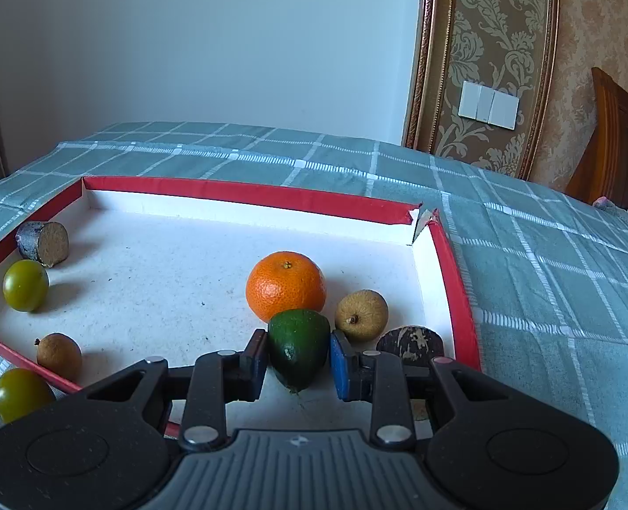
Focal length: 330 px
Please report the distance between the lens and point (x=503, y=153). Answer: The image puts point (x=503, y=153) at a depth of 73.8 cm.
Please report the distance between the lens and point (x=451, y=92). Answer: The image puts point (x=451, y=92) at a depth of 65.0 cm.
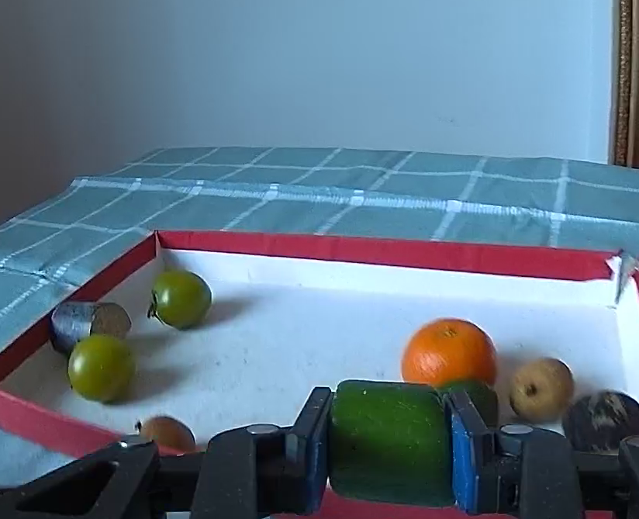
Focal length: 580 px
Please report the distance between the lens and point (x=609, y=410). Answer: The image puts point (x=609, y=410) at a depth of 19.6 cm.
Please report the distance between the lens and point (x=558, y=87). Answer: The image puts point (x=558, y=87) at a depth of 80.7 cm.
